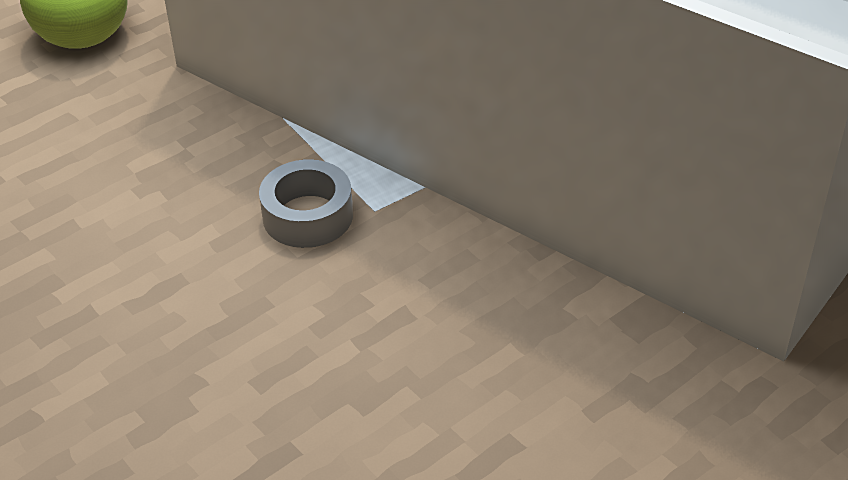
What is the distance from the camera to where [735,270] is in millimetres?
616

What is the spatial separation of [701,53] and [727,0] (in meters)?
0.306

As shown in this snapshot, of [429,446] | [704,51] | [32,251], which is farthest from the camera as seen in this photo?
[32,251]

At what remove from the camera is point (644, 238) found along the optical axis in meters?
0.641

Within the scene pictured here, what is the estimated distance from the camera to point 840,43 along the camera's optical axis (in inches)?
31.76

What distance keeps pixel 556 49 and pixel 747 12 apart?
27.4 centimetres

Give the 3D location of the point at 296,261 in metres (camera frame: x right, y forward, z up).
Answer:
(-0.066, 0.686, -0.011)

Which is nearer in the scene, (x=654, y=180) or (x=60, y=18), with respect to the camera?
(x=654, y=180)

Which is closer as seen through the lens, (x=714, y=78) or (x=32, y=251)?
(x=714, y=78)

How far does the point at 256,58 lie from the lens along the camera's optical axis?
2.467 feet

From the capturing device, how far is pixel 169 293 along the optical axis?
67.2 cm

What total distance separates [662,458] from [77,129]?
386mm

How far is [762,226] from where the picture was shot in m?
0.590

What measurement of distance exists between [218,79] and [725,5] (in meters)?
0.319

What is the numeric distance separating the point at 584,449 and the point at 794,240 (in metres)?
0.131

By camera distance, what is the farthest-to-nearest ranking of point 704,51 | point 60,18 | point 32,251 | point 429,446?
point 60,18 > point 32,251 > point 429,446 > point 704,51

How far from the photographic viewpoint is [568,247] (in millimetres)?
680

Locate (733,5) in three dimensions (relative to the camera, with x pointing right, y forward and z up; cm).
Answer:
(19.4, 83.7, 14.7)

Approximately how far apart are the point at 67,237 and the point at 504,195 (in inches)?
9.08

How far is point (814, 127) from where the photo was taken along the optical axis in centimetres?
54.1

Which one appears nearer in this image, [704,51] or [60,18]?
[704,51]

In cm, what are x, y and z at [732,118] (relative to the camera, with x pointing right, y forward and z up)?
(13.1, 56.5, 5.1)

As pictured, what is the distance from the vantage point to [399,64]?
0.678 metres
